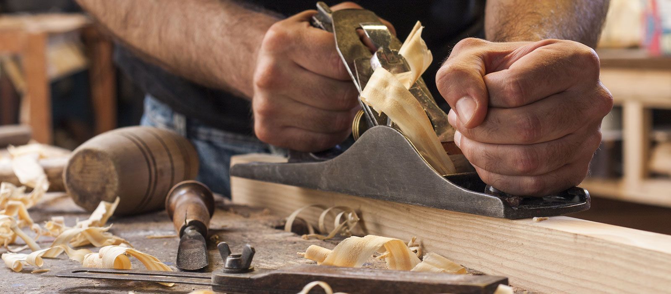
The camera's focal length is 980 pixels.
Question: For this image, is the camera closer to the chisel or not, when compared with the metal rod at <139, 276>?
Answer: no

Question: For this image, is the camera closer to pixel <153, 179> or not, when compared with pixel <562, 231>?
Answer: no

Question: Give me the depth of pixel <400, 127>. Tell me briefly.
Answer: The camera is 63.9 centimeters from pixel <400, 127>.

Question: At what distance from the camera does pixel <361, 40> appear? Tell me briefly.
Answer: Around 72.2 centimeters.

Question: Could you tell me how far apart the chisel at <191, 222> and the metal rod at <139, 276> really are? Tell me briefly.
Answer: Just about 10.5 centimeters.

